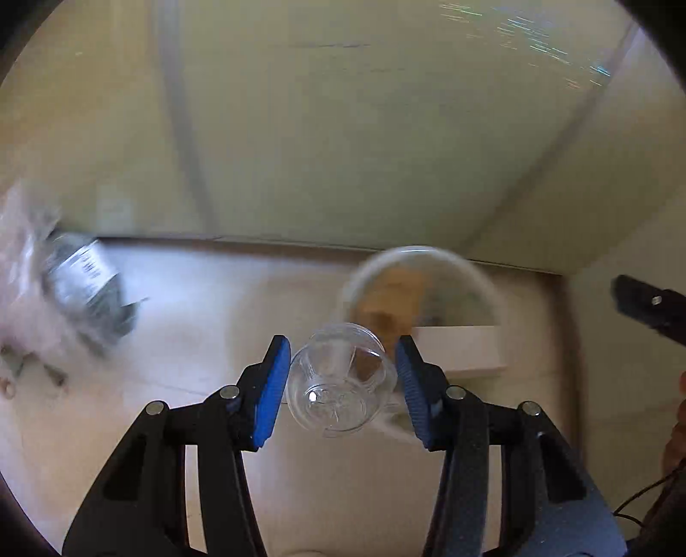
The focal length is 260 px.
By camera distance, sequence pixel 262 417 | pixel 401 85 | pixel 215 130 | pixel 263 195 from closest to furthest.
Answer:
pixel 262 417 → pixel 401 85 → pixel 215 130 → pixel 263 195

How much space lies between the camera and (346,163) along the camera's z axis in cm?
22.1

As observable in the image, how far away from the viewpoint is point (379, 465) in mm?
286

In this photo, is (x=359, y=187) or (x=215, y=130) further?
(x=359, y=187)

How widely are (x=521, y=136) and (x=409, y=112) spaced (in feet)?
0.356

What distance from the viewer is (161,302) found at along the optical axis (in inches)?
12.44

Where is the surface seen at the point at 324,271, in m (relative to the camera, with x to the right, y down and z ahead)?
(-0.029, -0.008, 0.396)

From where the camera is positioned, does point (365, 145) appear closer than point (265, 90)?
No

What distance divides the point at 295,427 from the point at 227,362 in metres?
0.121

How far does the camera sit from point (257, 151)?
0.202 meters

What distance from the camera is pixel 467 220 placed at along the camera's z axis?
0.294m

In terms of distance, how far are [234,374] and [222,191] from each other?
0.223m

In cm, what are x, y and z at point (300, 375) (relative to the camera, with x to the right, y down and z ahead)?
(-1.9, 4.2, 10.7)

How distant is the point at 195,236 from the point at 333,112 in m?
0.256

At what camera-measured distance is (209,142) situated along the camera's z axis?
0.185 meters

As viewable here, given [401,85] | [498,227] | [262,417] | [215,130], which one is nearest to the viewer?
[262,417]

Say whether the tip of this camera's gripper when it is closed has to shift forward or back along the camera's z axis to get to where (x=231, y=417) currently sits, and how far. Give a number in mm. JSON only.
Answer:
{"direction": "back", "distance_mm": 64}

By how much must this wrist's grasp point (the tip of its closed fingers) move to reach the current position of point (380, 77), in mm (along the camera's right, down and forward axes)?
(25, -172, 13)

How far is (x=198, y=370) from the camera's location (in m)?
0.292

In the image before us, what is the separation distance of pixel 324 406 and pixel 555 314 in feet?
1.911

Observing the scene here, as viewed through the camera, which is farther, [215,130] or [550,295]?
[550,295]

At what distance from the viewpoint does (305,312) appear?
363mm

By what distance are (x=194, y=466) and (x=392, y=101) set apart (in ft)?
1.454

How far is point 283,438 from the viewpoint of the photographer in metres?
0.281

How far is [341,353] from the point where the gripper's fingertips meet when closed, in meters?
0.019

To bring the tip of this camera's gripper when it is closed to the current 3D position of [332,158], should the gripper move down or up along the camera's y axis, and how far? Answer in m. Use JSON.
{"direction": "up", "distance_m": 0.138}

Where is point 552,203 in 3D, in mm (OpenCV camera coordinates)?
(261, -92, 245)
